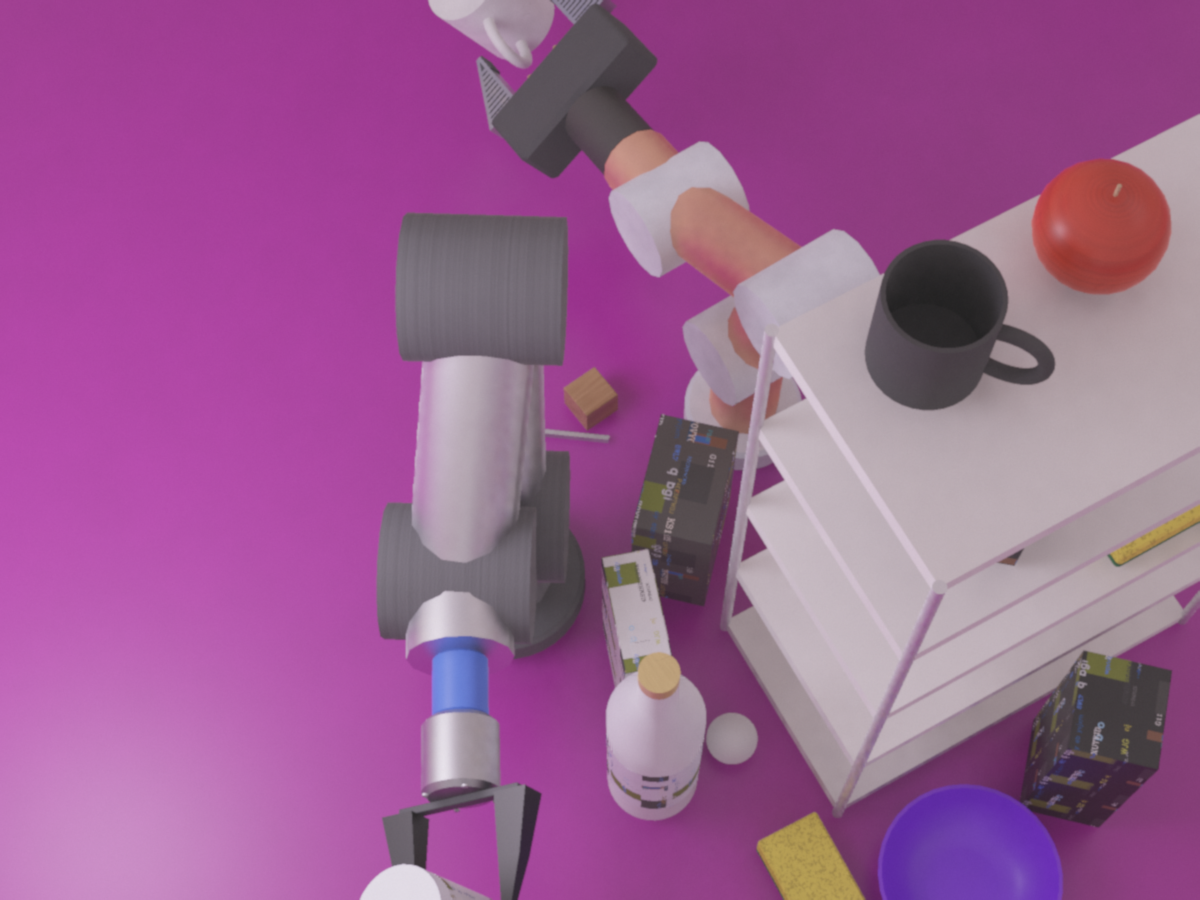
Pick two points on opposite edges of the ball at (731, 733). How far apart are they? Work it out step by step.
Physical size ≈ 4.1 cm
Edge pixels: (731, 713), (731, 763)
Size in pixels = 763 - 713 = 50 px
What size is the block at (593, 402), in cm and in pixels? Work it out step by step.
Physical size ≈ 4.4 cm
Edge pixels: (577, 378), (604, 418)
Size in pixels = √((604 - 577)² + (418 - 378)²) = 48 px
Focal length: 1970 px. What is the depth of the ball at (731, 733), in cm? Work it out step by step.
Distance = focal length · physical size / size in pixels = 1970 · 4.1 / 50 = 161.5 cm
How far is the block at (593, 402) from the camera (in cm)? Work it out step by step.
Distance = focal length · physical size / size in pixels = 1970 · 4.4 / 48 = 180.6 cm
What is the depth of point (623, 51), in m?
1.67
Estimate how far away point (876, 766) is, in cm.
165.0
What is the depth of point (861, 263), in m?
1.44
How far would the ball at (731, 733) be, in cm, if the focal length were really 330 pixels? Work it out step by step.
Distance = focal length · physical size / size in pixels = 330 · 4.1 / 50 = 27.1 cm
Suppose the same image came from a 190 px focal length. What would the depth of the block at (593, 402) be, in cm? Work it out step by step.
Distance = focal length · physical size / size in pixels = 190 · 4.4 / 48 = 17.4 cm
